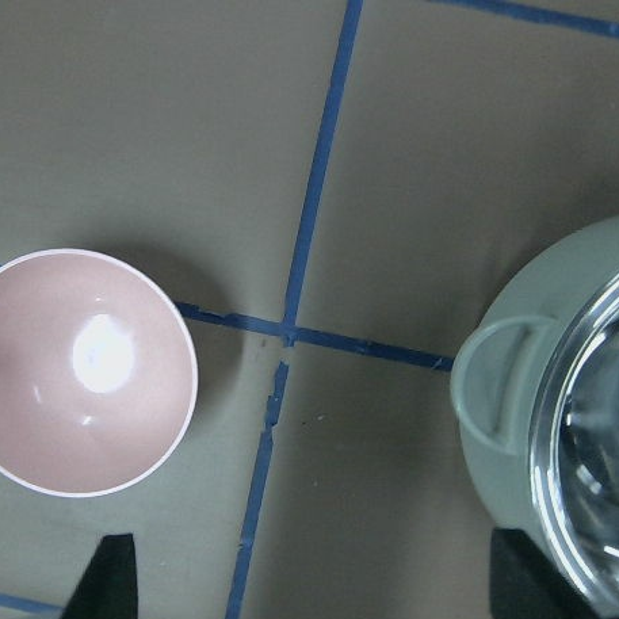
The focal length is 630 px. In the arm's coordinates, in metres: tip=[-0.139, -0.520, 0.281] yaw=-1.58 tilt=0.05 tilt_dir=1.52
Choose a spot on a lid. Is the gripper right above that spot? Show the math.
Lid: pixel (611, 432)
Where the gripper would land: (298, 370)
Offset right in the image ≈ 0.185 m
Offset up in the image ≈ -0.028 m
Image right, in the arm's axes = (cos(yaw), sin(yaw)) = (cos(-1.58), sin(-1.58)) = (-0.009, -1.000)
Image up, in the arm's axes = (-sin(yaw), cos(yaw)) = (1.000, -0.009)
Move = offset right × image right + offset up × image up = 0.185 × (-0.009, -1.000) + (-0.028) × (1.000, -0.009) = (-0.030, -0.185) m
Goal = tip + move = (-0.139, -0.520) + (-0.030, -0.185) = (-0.169, -0.705) m
Distance to move = √((-0.030)² + (-0.185)²) = 0.187 m
Lined up (within 0.02 m)? 0.187 ≥ 0.02, so no
